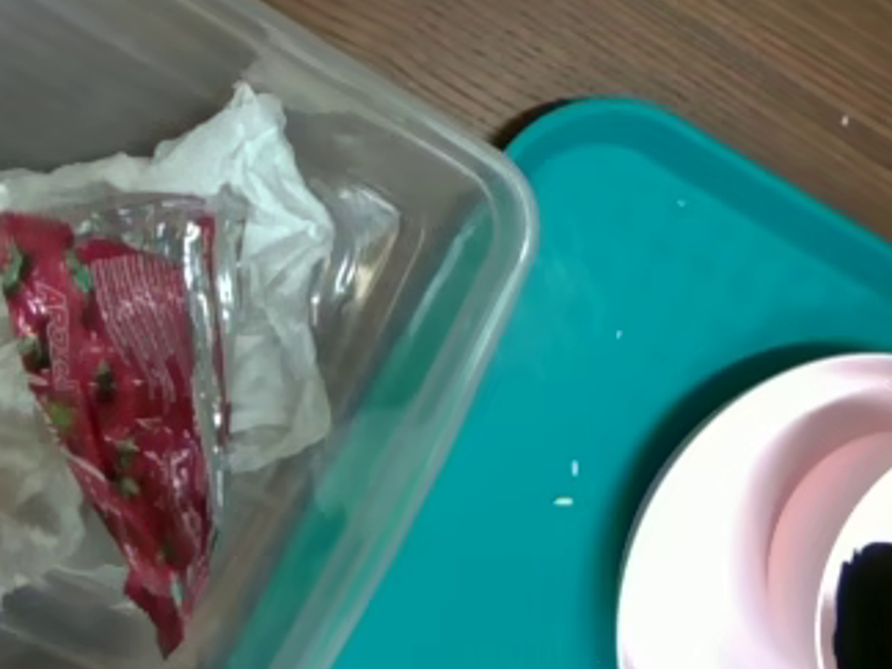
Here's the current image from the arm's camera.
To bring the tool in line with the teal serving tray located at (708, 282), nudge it right.
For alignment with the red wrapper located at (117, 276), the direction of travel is left.
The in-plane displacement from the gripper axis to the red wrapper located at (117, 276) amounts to 79 millimeters to the left and 35 millimeters down.
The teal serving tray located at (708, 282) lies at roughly 329 millimeters from the camera.
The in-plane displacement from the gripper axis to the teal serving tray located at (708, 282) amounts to 108 millimeters to the right and 79 millimeters down.
